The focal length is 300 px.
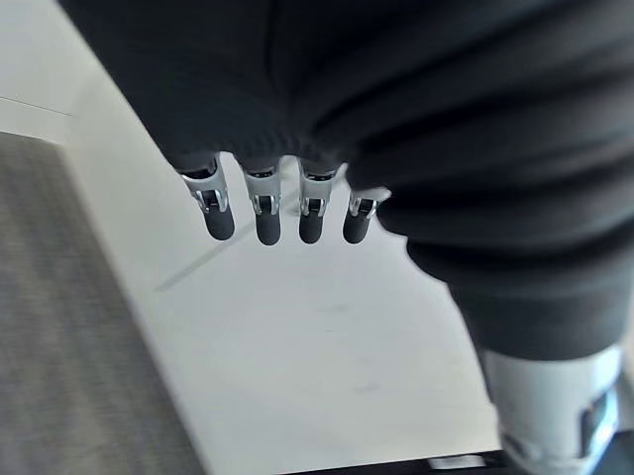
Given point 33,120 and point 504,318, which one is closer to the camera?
point 504,318

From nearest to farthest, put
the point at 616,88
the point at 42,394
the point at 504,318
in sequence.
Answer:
the point at 616,88
the point at 504,318
the point at 42,394

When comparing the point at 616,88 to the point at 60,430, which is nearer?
the point at 616,88

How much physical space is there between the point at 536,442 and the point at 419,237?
0.065 metres

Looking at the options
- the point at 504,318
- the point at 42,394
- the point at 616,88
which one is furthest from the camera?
the point at 42,394

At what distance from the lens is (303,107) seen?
0.211ft

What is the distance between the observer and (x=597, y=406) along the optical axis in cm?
7.4

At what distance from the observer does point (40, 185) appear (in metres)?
0.550

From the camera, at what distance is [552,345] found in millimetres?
66

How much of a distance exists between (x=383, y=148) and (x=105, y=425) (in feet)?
2.154

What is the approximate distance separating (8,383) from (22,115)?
1.385 feet

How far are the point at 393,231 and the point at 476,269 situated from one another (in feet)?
0.072

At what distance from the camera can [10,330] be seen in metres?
0.462

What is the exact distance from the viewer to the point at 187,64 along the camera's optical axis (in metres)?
0.061

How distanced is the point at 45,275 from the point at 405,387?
0.637 metres

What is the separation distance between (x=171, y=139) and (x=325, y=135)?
0.047 meters

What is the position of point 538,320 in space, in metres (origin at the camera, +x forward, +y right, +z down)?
(0.065, 0.046, 0.016)

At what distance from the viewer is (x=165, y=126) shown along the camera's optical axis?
81mm

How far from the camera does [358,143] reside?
6.8cm

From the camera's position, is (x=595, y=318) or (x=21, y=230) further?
(x=21, y=230)

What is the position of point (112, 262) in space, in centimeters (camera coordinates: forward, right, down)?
(60.3, -43.1, 3.6)

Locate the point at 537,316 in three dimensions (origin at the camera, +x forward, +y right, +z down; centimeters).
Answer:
(6.5, 4.6, 1.6)

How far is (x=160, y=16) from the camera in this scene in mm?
53
